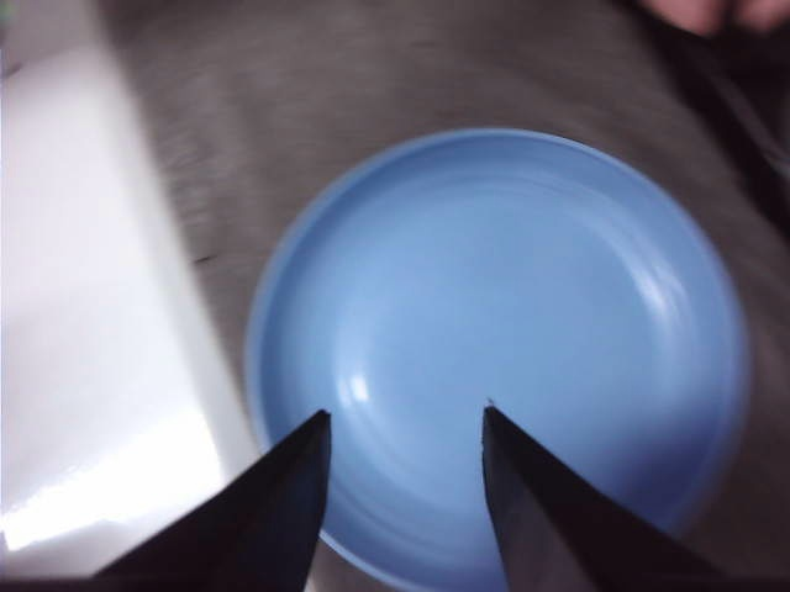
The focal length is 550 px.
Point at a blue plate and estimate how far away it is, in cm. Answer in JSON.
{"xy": [509, 268], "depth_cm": 25.5}
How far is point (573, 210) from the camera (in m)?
0.256
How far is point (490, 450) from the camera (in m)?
0.107
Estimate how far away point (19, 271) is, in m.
0.272
